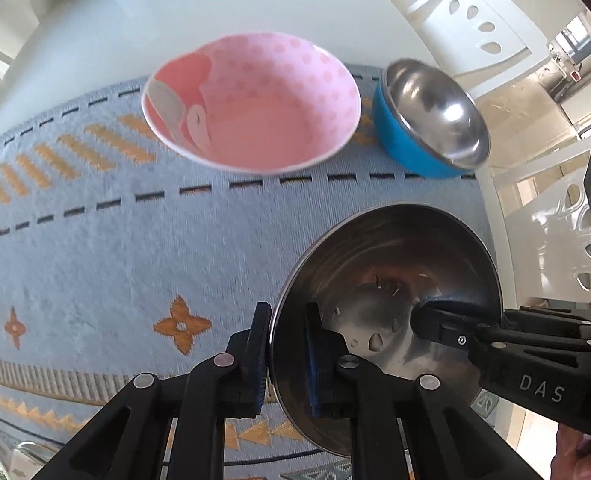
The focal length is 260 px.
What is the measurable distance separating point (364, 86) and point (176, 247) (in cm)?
24.5

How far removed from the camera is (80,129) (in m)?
0.181

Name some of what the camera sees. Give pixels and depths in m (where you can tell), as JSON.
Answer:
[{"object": "pink ceramic bowl", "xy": [250, 100], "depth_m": 0.210}, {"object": "pale blue woven runner", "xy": [117, 266], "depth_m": 0.169}, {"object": "desk white chairs", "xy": [473, 13]}, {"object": "blue outer wall", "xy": [403, 144], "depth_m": 0.182}]

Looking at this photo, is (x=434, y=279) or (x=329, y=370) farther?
(x=434, y=279)

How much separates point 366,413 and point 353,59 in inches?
12.95

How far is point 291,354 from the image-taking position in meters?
0.108

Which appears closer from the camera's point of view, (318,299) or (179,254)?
(318,299)

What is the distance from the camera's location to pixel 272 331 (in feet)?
0.312

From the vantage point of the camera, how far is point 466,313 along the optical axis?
0.114m

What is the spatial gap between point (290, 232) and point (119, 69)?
0.889 ft

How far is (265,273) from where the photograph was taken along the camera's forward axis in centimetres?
18.9

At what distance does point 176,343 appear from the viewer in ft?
0.548

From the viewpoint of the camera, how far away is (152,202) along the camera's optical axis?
0.183 meters

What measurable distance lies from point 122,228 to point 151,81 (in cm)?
11.4

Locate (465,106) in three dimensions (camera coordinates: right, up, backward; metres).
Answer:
(0.169, 0.131, -0.195)

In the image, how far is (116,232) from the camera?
0.174 metres

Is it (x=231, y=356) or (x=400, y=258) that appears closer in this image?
(x=231, y=356)

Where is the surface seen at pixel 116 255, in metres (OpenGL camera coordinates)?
(-0.138, -0.012, -0.170)
